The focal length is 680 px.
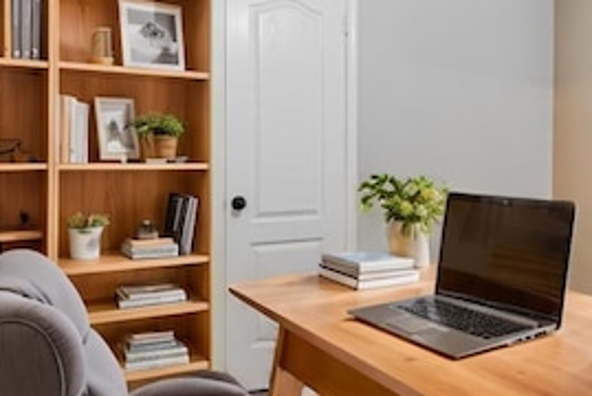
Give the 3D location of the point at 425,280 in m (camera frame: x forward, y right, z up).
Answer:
(2.27, 0.44, -0.27)

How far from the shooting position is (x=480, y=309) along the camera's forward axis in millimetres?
1828

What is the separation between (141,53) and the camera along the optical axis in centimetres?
310

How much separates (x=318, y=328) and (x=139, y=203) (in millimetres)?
1664

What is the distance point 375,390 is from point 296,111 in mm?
1838

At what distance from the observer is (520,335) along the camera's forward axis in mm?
1582

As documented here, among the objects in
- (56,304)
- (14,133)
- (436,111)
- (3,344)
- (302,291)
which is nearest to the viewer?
(3,344)

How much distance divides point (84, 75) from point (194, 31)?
49 centimetres

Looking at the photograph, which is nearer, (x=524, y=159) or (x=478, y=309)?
(x=478, y=309)

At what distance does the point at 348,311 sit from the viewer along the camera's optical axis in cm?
195

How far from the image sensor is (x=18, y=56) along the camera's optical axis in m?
2.81

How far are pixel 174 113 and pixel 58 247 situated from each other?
0.76 meters

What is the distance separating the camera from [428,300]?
1984 mm

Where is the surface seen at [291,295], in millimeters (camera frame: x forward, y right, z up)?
(2181, 0, -298)

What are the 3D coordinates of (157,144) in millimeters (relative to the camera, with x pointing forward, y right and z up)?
(3027, -558, 235)

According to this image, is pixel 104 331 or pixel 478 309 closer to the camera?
pixel 478 309

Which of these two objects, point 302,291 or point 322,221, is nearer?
point 302,291

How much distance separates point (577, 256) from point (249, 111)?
2.16 metres

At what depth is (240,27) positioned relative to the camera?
130 inches

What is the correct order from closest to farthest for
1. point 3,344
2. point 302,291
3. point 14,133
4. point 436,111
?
1. point 3,344
2. point 302,291
3. point 14,133
4. point 436,111

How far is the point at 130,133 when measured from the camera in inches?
123

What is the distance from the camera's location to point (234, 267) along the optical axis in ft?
11.1

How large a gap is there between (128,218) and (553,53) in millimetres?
2687
